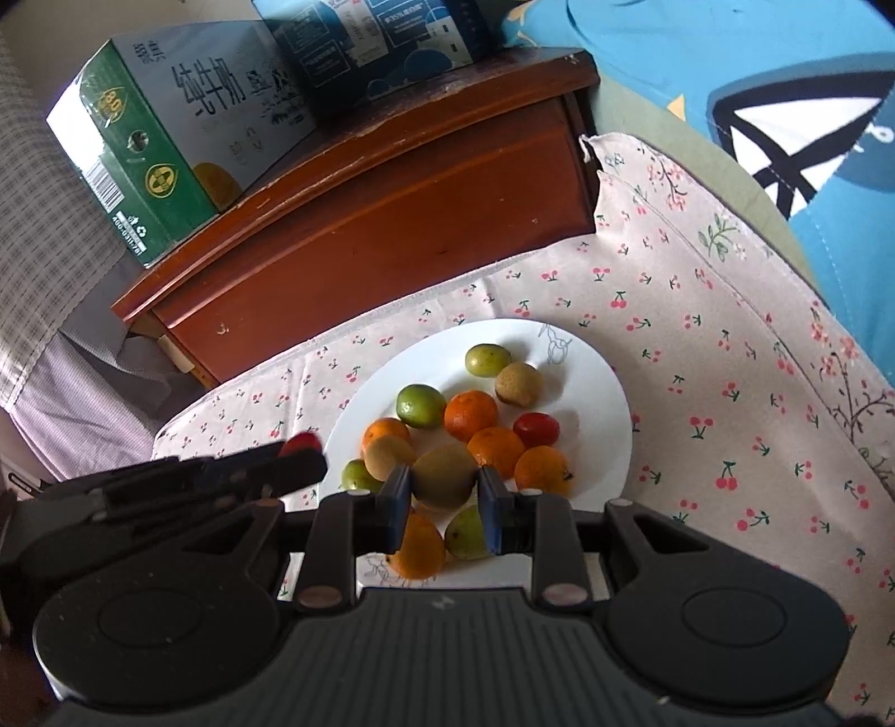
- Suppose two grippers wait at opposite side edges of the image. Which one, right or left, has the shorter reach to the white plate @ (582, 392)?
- Right
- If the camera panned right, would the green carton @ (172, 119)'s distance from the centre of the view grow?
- Yes
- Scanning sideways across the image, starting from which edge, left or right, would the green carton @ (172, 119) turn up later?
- Right
